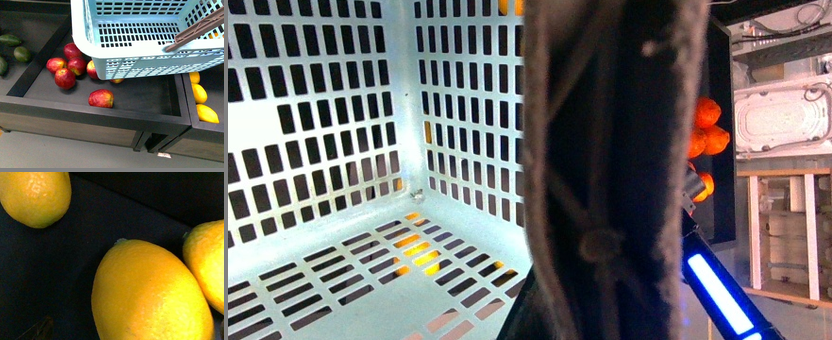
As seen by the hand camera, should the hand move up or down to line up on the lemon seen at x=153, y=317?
up
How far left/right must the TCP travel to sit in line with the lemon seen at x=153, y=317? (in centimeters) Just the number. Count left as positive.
-0.6
